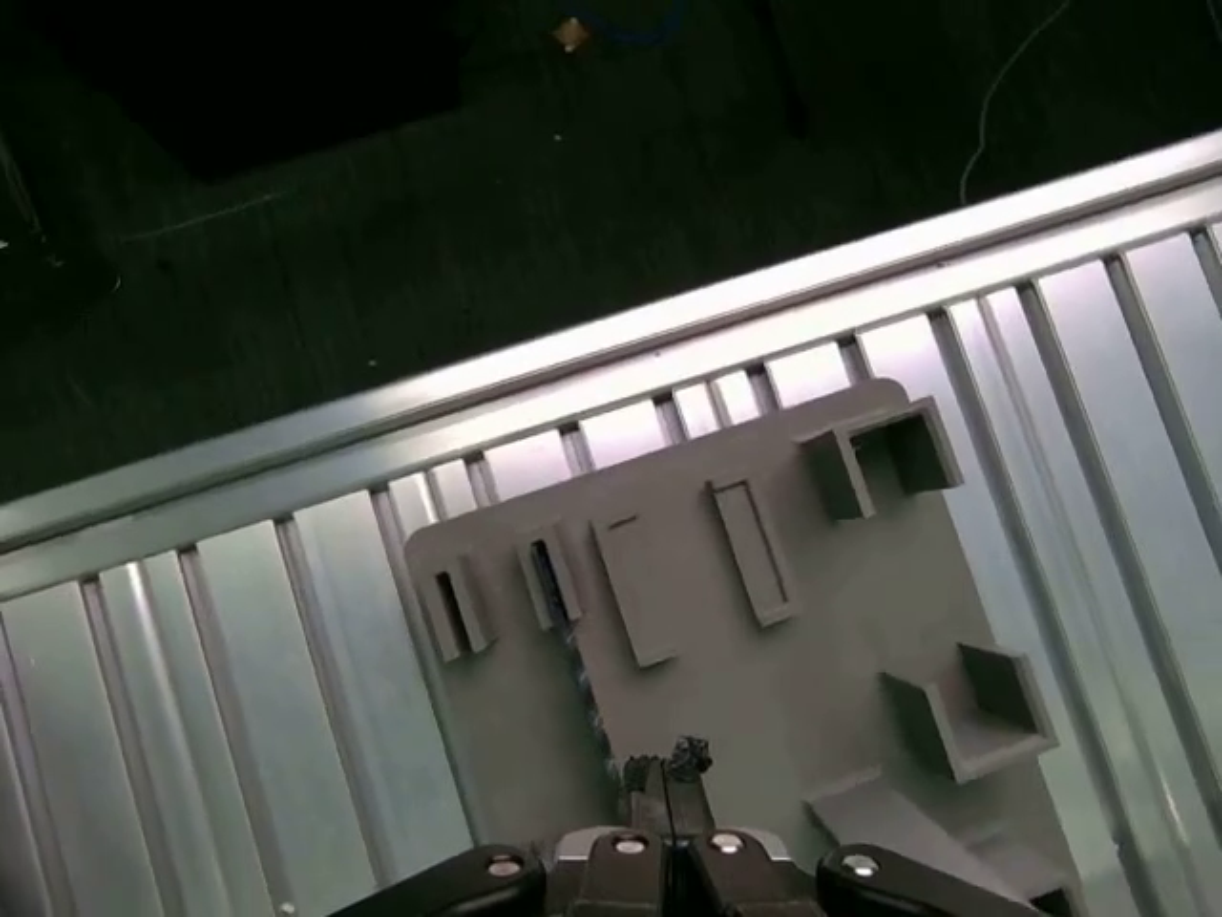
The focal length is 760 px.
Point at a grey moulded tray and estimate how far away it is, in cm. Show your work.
Pixel: (753, 587)
Edges: (469, 806), (991, 634)
Apparent span = √((991 − 469)² + (806 − 634)²) = 550 px
Physical span ≈ 21.3 cm
Distance from the camera = focal length × physical span ÷ apparent span = 760 × 21.3 ÷ 550 = 29.4 cm
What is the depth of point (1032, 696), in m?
0.254
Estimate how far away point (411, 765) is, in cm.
29.2
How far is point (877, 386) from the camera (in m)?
0.302
